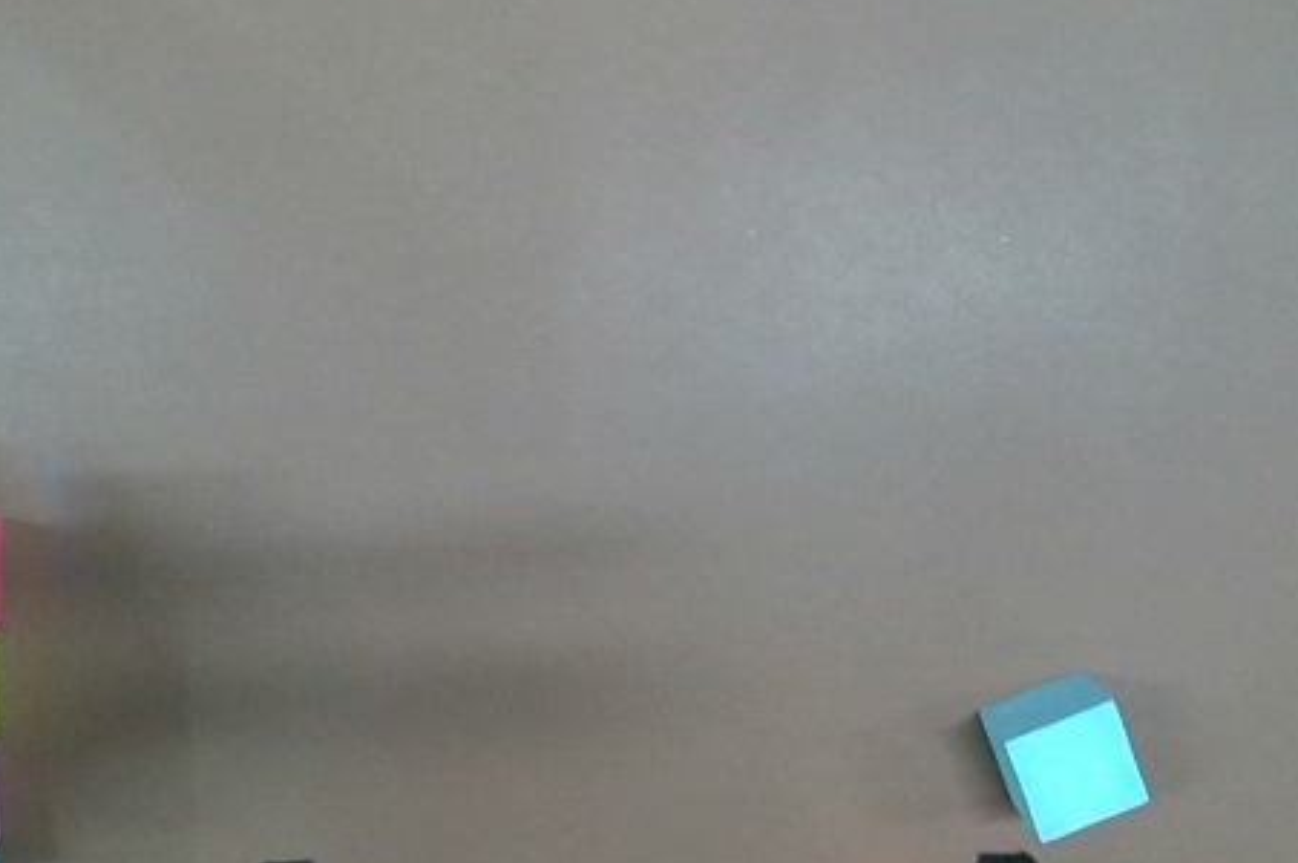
1. Which side of the blue foam cube at pixel 1060,746 would you tap to send it toward the middle of the picture, left or right? Answer in JSON.
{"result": "right"}
2. Where should a highlight box go to cover the blue foam cube at pixel 1060,746, left or right? Answer in JSON.
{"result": "right"}
